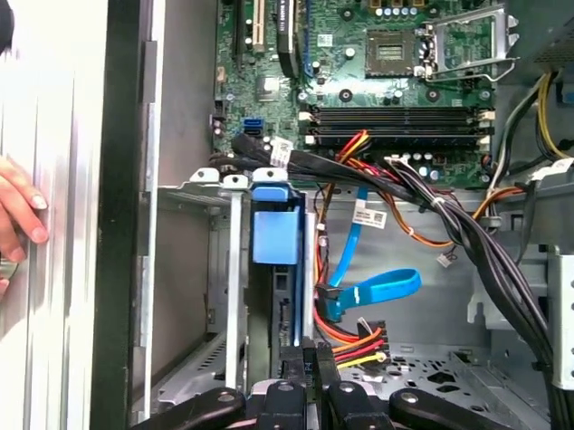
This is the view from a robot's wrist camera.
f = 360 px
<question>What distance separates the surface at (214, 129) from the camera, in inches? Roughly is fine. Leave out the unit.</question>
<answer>13</answer>
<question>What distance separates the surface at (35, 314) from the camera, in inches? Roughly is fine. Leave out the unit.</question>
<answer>14</answer>
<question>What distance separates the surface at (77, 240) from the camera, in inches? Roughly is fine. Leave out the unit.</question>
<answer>14</answer>
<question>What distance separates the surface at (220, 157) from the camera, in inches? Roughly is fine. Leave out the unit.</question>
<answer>12</answer>
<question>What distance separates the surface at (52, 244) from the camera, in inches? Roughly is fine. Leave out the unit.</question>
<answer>14</answer>
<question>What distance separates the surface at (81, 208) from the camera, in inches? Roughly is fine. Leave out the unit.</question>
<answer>14</answer>
